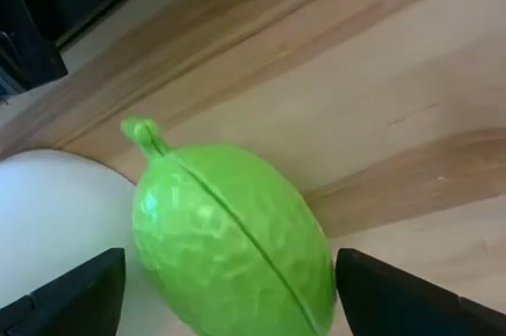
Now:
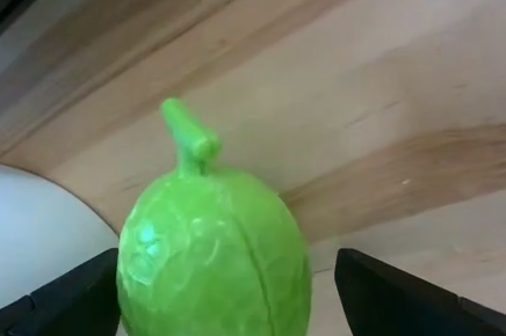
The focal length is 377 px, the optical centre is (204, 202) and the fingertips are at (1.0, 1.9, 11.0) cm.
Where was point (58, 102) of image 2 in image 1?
[127, 96]
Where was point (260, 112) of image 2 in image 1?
[307, 112]
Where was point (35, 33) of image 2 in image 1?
[117, 34]
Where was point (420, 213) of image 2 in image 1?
[452, 208]
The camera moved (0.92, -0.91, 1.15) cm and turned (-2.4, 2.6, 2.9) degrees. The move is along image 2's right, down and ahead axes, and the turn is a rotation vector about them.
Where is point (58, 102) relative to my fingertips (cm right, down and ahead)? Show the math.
In image 1: (127, 96)
Lens distortion: small
Corrected for the turn = (127, 96) rotated by (2.4, -2.6, -2.9) degrees = (102, 82)
Shift in x = 102 - 58 = 44 px
Pixels from centre = 102 - 204 = -102 px
Depth = (focal length * move right - pixels from centre * move ahead) / shift = (377 * 0.92 - (-102) * 1.15) / 44 = (346.84 - (-117.3)) / 44 = 464.14 / 44 = 10.5 cm
Right of the camera = (x - centre x) * depth / focal length = (58 - 204) * 10.5 / 377 = -4.1 cm
Down from the camera = (y - centre y) * depth / focal length = (102 - 202) * 10.5 / 377 = -2.8 cm
Offset = (right, down, depth) - fingertips = (-4.1, -2.8, 10.5) - (1.0, 1.9, 11.0) = (-5.1, -4.7, -0.5) cm
Between the fingers? no
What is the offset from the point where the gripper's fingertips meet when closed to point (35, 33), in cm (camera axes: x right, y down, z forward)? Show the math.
In image 1: (117, 34)
Lens distortion: small
Corrected for the turn = (117, 34) rotated by (2.4, -2.6, -2.9) degrees = (88, 18)
Shift in x = 88 - 35 = 53 px
Pixels from centre = 88 - 204 = -116 px
Depth = (focal length * move right - pixels from centre * move ahead) / shift = (377 * 0.92 - (-116) * 1.15) / 53 = (346.84 - (-133.4)) / 53 = 480.24 / 53 = 9.1 cm
Right of the camera = (x - centre x) * depth / focal length = (35 - 204) * 9.1 / 377 = -4.1 cm
Down from the camera = (y - centre y) * depth / focal length = (33 - 202) * 9.1 / 377 = -4.1 cm
Offset = (right, down, depth) - fingertips = (-4.1, -4.1, 9.1) - (1.0, 1.9, 11.0) = (-5.1, -6.0, -1.9) cm
Between the fingers? no
